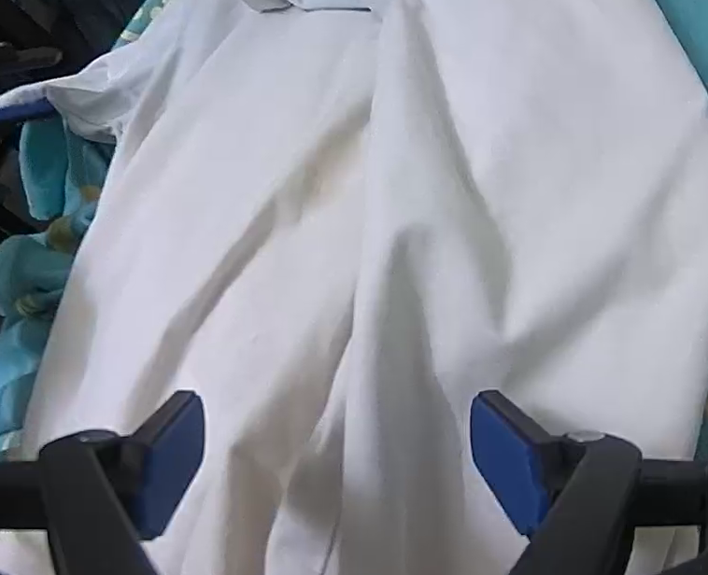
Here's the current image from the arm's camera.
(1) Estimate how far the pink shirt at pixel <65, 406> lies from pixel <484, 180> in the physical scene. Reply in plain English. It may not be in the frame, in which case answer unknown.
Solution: unknown
(2) Would you say pixel <163, 175> lies more than 30 inches from where the camera is? Reply YES or NO.
Solution: NO
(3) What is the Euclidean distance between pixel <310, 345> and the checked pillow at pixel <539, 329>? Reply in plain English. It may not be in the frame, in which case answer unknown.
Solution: unknown
(4) Give a pixel on the shirt, and its distance along the optical axis in inches. It may not be in the frame, in which case answer unknown.
Solution: <417, 186>, 7.6 inches
